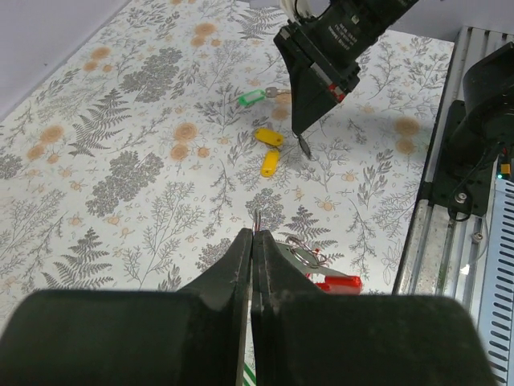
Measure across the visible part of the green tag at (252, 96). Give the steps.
True size ≈ 4.9 cm
Endpoints: (239, 102), (264, 92)
Apparent size = √((264 − 239)² + (102 − 92)²) = 27 px
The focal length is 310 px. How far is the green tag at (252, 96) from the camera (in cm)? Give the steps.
Depth = focal length × true size / apparent size = 310 × 4.9 / 27 = 56.3 cm
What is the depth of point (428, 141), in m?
0.477
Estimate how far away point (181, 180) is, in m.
0.470
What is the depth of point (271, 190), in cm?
45.2
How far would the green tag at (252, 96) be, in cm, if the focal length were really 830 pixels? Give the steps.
Depth = focal length × true size / apparent size = 830 × 4.9 / 27 = 150.6 cm
